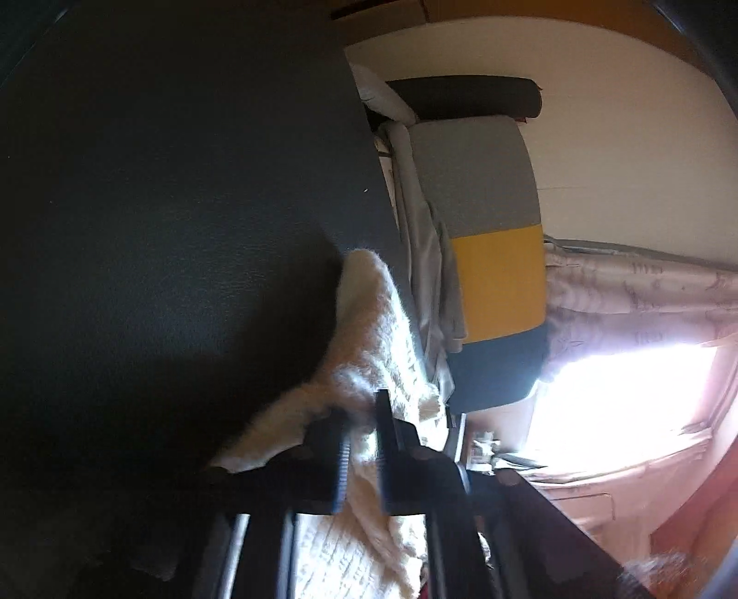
(1) How much distance separates the camera from the spot at (211, 324)? In millimeters, please.
Solution: ~125mm
(2) How much distance separates the camera from the spot at (208, 143)? In millimeters, please.
Solution: ~118mm
(3) How much distance separates the camera from the spot at (186, 145)? In millimeters, please.
Solution: ~105mm
(4) How much distance separates the camera from the spot at (503, 421)? In millimeters, please.
Solution: ~1446mm
(5) How much distance separates the camera from the spot at (584, 191)? In millimeters, please.
Solution: ~758mm
(6) How much distance separates the camera from the spot at (248, 496)? In millimeters, please.
Solution: ~59mm
(7) quick q: the spot at (293, 282) under 91mm from the cam?
Solution: no
(8) how far away is the spot at (186, 145) from the spot at (248, 496)
In millimeters, please.
Solution: ~156mm
